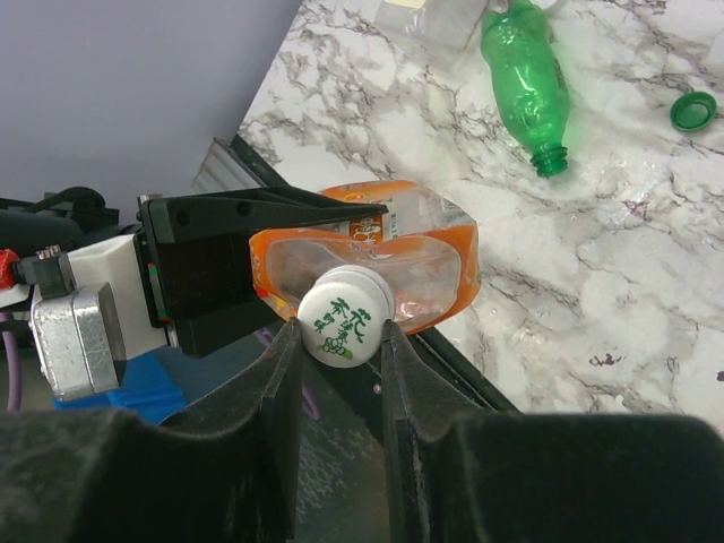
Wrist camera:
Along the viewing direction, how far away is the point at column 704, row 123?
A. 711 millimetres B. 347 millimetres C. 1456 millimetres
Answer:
B
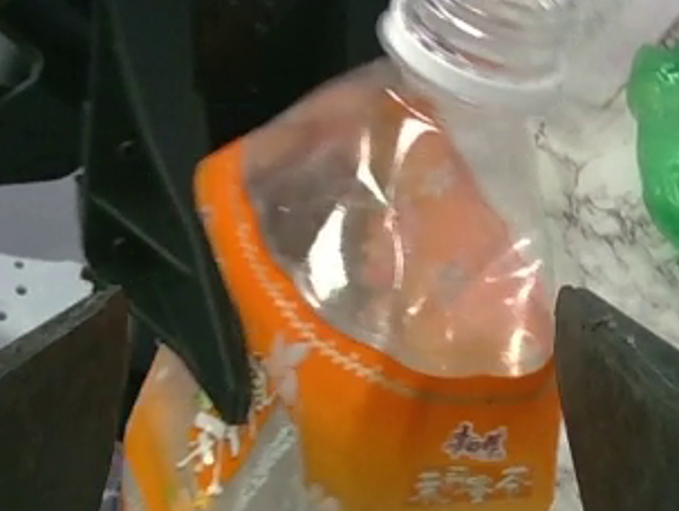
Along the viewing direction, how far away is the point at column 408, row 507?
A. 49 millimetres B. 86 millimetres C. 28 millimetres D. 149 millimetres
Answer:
D
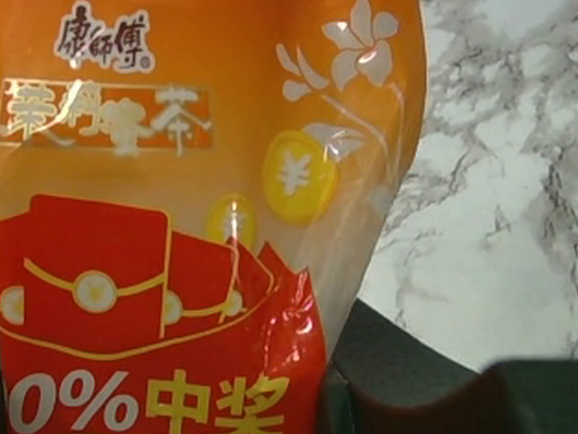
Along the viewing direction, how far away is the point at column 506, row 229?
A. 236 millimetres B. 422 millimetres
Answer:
B
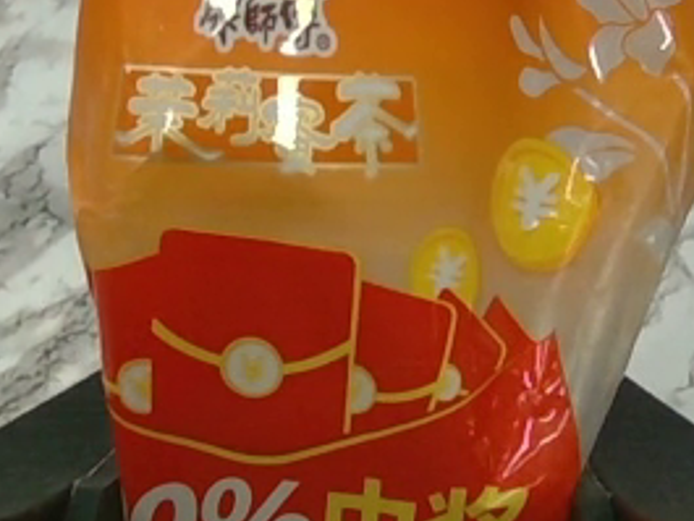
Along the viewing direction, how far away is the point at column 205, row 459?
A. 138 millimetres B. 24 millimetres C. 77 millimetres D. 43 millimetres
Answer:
C
